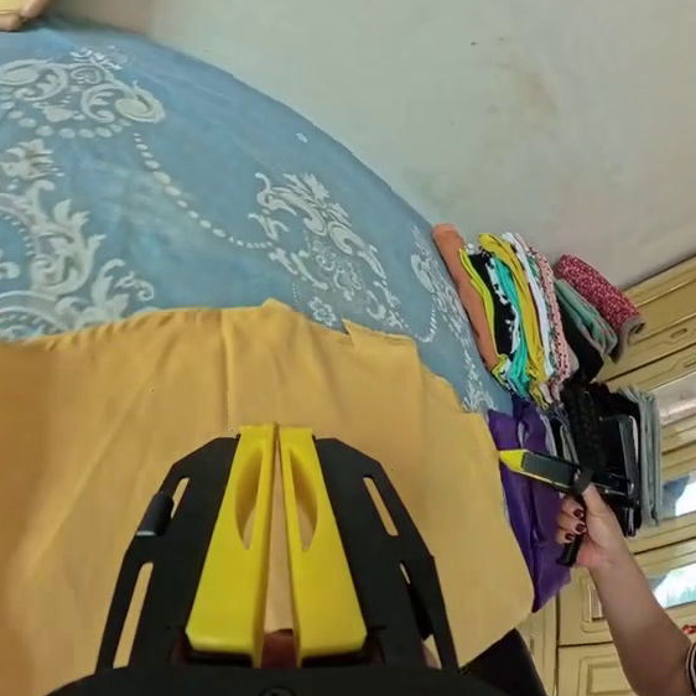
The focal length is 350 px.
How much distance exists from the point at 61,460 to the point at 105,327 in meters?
0.092

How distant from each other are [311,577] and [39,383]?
17.4 centimetres

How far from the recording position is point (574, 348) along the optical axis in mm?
1092

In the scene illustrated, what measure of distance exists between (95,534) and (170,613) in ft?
0.410

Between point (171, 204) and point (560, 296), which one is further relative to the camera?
point (560, 296)

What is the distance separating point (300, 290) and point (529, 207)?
1.001 metres

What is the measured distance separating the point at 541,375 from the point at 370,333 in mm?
503

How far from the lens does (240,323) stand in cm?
26.0

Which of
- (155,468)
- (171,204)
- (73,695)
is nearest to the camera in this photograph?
(73,695)

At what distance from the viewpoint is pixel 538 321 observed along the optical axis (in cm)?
77.2

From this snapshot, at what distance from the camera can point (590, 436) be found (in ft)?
2.949

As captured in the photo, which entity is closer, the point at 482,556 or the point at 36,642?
the point at 36,642

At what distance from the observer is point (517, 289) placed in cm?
80.8

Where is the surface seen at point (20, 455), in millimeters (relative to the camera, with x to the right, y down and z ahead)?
(-154, 41, 111)

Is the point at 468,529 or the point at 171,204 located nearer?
the point at 171,204

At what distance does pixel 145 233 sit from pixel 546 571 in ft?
2.713

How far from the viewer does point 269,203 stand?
430 mm

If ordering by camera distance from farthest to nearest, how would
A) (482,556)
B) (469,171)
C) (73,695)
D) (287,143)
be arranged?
1. (469,171)
2. (287,143)
3. (482,556)
4. (73,695)

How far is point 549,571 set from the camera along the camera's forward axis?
555 millimetres

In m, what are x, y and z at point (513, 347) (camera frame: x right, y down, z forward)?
(0.380, -0.017, 0.779)

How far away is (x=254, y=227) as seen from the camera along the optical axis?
38.3 cm

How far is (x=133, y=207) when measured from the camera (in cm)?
27.0

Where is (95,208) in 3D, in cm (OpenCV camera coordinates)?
(-20.0, -13.2, 24.0)
